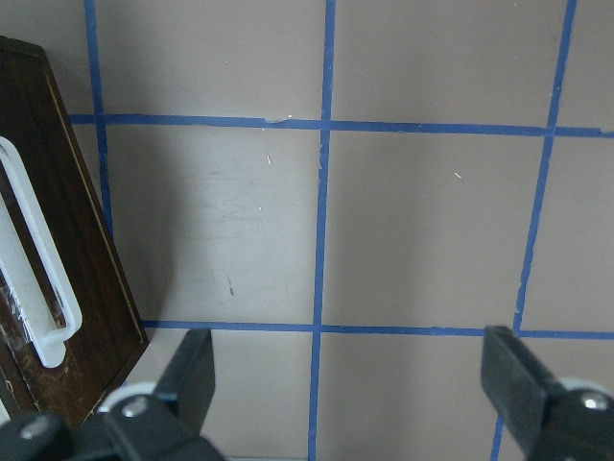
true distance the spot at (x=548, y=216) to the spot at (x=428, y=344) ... 20 cm
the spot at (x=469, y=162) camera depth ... 48 cm
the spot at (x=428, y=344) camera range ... 54 cm
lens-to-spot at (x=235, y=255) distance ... 51 cm
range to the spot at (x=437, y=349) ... 54 cm
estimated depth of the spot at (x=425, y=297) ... 52 cm
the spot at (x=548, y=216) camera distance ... 50 cm
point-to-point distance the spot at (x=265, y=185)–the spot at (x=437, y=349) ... 28 cm
